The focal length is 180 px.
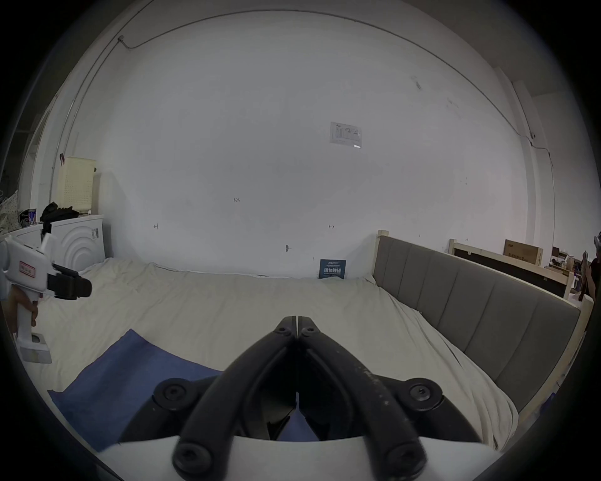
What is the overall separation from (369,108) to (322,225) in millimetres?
955

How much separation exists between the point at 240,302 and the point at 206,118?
1.20 metres

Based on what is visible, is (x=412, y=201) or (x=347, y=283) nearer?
(x=347, y=283)

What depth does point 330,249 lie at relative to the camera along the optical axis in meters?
1.15

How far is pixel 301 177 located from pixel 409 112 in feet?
3.67

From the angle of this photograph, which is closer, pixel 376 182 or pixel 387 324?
pixel 387 324

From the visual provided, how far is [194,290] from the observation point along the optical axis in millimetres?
750

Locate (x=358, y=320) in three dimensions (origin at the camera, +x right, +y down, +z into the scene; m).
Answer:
(0.226, 0.308, 0.626)

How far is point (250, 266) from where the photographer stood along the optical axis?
1119 mm

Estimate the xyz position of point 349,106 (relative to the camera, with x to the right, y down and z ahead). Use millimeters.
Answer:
(349, -961, 1001)

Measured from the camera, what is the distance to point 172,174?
970 mm

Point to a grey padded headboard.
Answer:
(471, 302)

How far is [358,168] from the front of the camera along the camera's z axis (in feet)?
3.55

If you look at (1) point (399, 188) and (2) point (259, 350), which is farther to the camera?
(1) point (399, 188)

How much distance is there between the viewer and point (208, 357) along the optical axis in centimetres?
37.7

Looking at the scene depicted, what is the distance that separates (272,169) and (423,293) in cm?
104.6

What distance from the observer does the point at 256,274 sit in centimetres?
113.0

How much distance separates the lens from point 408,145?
1.08 meters
